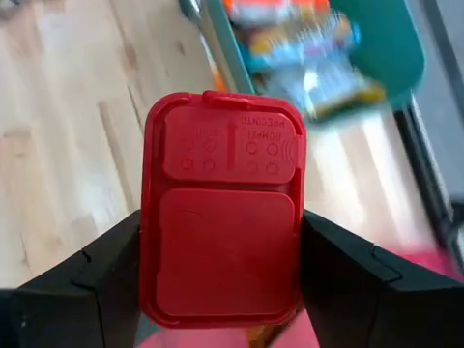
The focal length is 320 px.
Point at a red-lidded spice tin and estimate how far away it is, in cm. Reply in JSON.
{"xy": [222, 209], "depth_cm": 8.5}
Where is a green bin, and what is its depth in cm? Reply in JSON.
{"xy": [389, 58], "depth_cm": 37.2}
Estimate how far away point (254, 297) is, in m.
0.09
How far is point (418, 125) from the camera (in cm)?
44.6
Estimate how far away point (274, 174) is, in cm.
8.7
